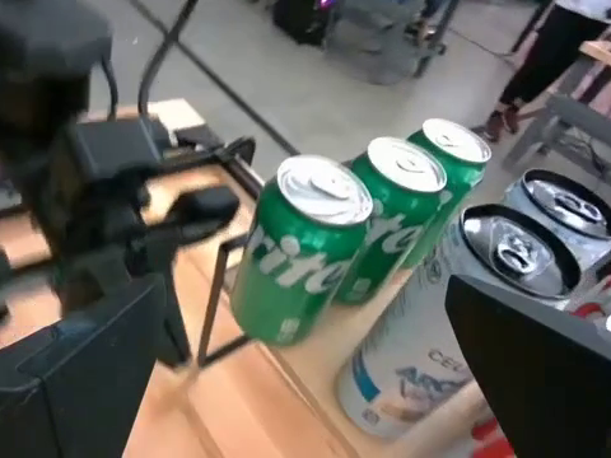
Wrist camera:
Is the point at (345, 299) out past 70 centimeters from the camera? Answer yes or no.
No.
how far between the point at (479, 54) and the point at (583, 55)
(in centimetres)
Around 212.2 centimeters.
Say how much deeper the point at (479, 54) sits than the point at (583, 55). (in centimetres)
Around 194.2 centimeters.
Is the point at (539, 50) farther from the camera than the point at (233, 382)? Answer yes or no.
Yes.
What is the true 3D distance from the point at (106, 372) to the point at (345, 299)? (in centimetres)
Around 25.6 centimeters.
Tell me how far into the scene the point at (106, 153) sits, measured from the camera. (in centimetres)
Around 19.8 centimeters.
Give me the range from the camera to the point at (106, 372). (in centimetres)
Around 7.4 centimeters.
